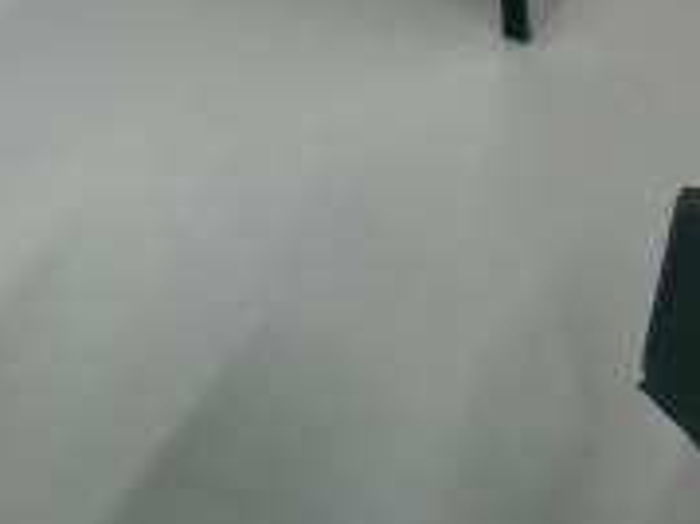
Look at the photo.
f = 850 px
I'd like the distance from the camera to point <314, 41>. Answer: around 6.4 in
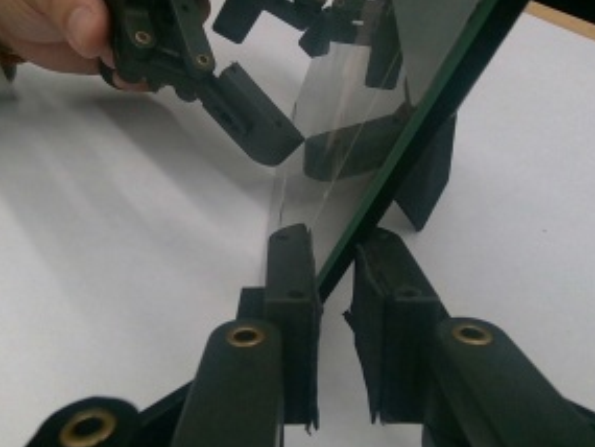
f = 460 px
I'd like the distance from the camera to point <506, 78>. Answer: around 13.4 in
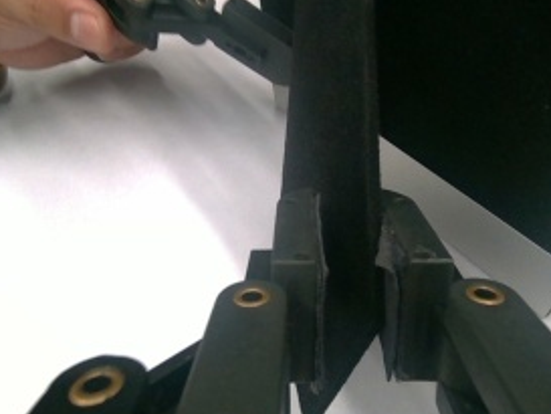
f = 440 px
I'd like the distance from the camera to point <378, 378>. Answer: around 5.5 in
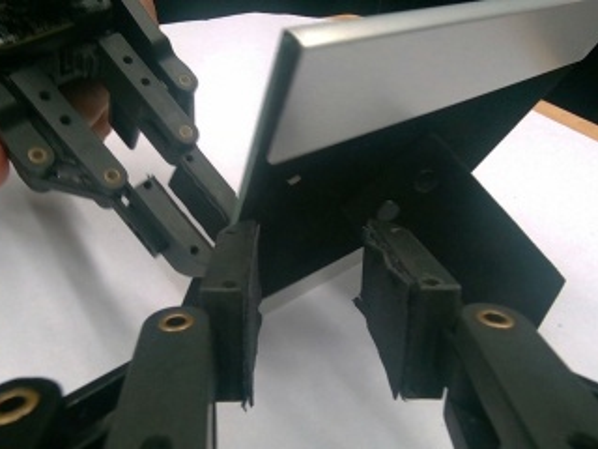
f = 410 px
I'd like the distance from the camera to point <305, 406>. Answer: around 6.9 in
